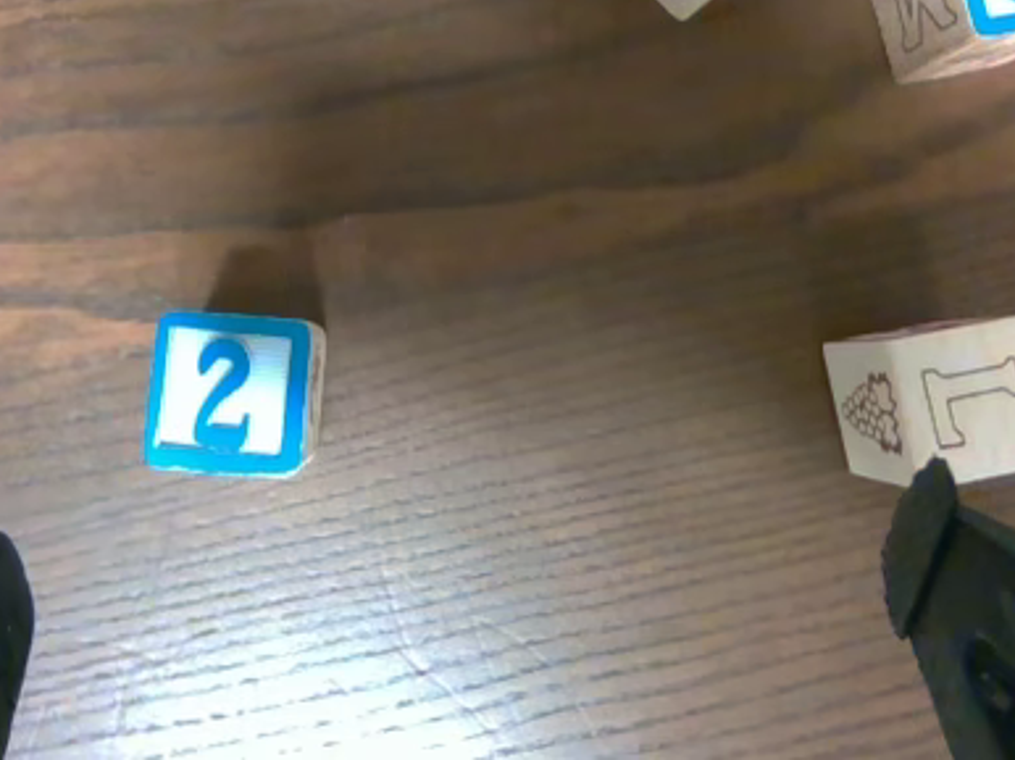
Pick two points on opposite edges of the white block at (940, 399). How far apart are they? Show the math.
Real size ≈ 3.1 cm
Edge pixels: (926, 326), (957, 481)
Apparent size = sqrt((957 - 926)^2 + (481 - 326)^2) = 158 px
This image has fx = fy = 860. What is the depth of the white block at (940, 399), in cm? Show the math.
Depth = focal length * real size / apparent size = 860 * 3.1 / 158 = 16.9 cm
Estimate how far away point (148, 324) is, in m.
0.194
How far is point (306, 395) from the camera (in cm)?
16.3
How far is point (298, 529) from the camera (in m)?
0.190
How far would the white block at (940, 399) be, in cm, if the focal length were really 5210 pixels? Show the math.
Depth = focal length * real size / apparent size = 5210 * 3.1 / 158 = 102.2 cm
